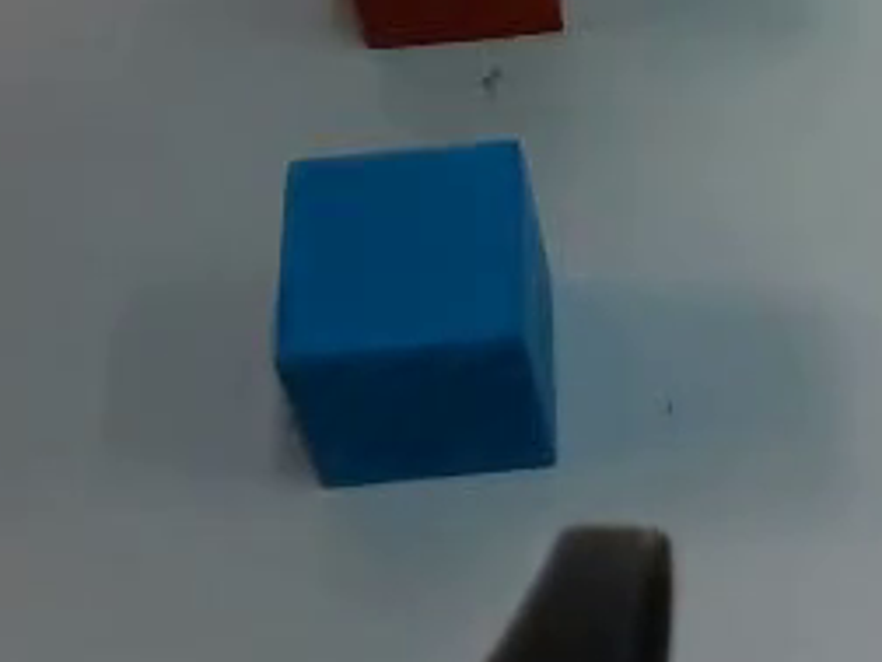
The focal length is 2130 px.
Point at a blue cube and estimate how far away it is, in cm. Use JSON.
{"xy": [418, 292], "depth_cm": 41.7}
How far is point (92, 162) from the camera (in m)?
0.508
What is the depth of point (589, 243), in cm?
48.5
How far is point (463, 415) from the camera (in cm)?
42.8
